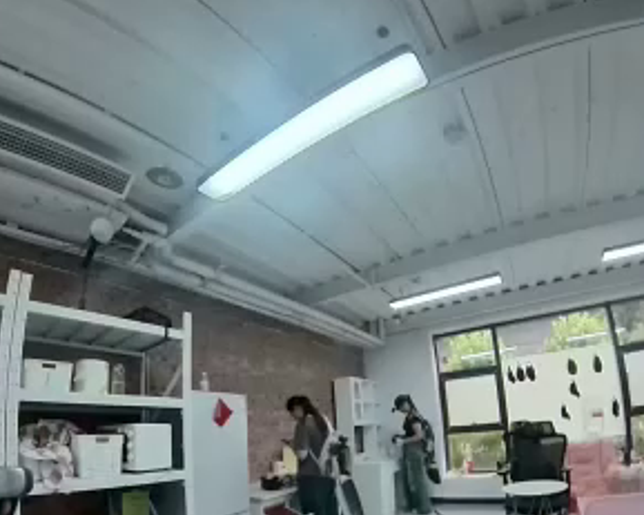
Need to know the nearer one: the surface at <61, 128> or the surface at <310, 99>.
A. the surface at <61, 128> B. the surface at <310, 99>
B. the surface at <310, 99>
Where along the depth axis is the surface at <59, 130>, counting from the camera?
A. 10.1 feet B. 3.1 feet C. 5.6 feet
C. 5.6 feet
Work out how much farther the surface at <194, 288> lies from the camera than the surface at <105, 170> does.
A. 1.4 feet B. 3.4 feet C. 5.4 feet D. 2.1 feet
B. 3.4 feet
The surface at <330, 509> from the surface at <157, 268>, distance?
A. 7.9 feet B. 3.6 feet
A. 7.9 feet
